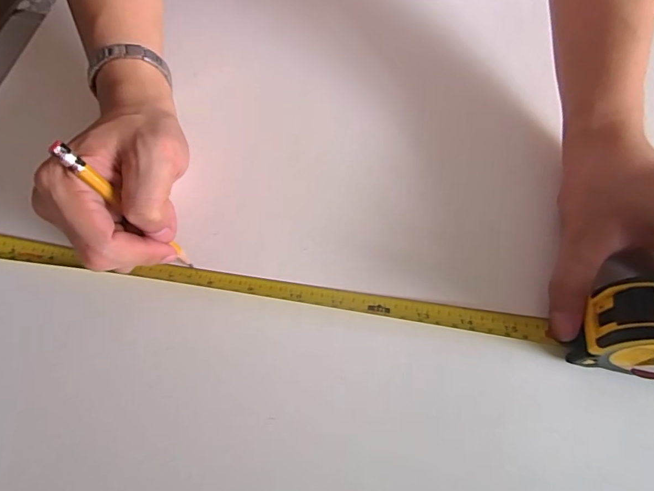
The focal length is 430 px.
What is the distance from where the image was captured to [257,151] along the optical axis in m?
0.306

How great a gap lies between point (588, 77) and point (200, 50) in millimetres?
275

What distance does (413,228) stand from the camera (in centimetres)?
28.9

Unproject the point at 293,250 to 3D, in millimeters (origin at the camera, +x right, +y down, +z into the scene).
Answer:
(-22, 3, 277)

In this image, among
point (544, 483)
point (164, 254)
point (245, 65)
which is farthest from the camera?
point (245, 65)

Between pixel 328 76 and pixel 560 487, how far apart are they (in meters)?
0.333

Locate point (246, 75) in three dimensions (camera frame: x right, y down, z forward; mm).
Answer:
(-63, -132, 335)

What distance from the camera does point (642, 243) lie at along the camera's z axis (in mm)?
231

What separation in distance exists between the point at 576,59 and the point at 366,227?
0.544 feet

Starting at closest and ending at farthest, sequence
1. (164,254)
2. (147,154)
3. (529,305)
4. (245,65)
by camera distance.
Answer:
(147,154) < (164,254) < (529,305) < (245,65)

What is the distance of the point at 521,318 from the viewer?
0.256m

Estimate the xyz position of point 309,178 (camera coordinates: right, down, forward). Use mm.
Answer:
(-13, -46, 298)

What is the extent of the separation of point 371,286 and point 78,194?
0.549ft

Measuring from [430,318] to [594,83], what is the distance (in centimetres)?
17.2

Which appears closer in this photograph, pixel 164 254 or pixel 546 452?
pixel 164 254

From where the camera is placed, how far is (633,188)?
0.779 feet

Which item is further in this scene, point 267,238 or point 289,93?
point 289,93

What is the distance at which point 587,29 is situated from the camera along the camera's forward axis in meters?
0.263

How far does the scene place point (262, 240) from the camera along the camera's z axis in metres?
0.278

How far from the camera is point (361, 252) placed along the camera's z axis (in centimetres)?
27.8

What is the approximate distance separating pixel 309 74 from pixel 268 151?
77mm

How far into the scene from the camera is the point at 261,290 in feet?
0.858
